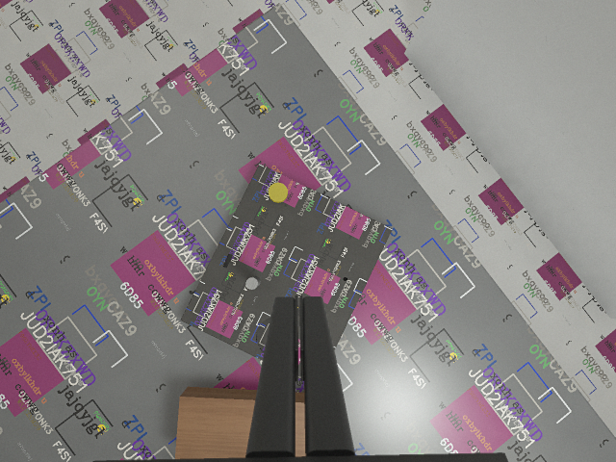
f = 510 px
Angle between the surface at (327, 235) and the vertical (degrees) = 90
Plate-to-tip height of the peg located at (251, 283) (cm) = 4.5
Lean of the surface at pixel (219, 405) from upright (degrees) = 90
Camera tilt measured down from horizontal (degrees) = 86
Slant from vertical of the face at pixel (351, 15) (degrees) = 90
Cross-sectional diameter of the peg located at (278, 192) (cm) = 1.8
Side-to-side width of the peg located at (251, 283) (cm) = 1.0
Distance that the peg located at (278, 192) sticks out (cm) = 0.9
